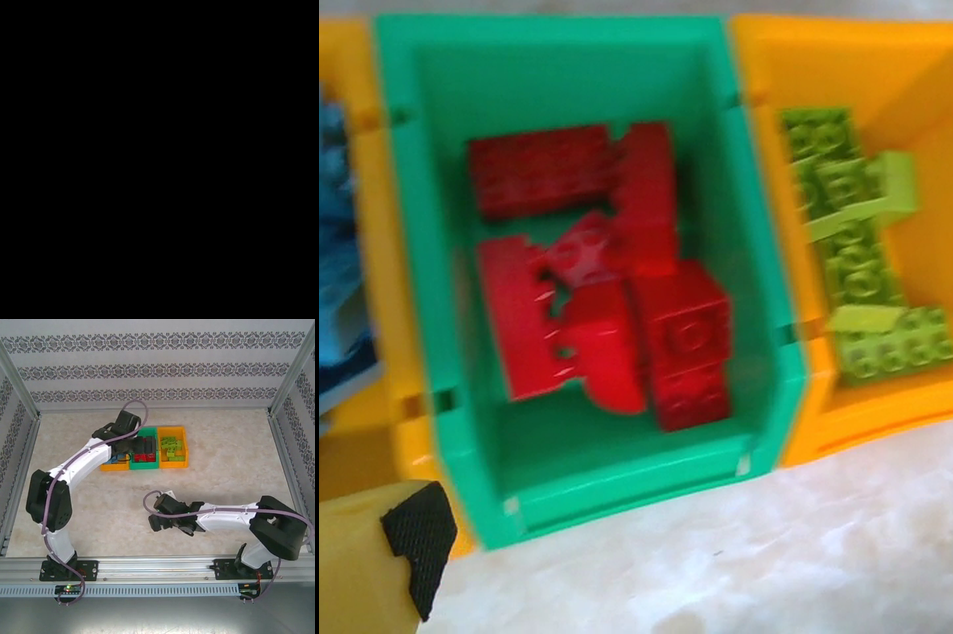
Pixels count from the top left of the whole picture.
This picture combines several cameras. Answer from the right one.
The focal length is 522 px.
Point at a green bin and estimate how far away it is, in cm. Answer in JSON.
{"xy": [552, 60], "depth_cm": 18.4}
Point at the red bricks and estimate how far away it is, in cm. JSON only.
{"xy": [604, 277], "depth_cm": 22.3}
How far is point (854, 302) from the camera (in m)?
0.237
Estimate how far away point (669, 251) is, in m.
0.212
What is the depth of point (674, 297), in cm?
21.0
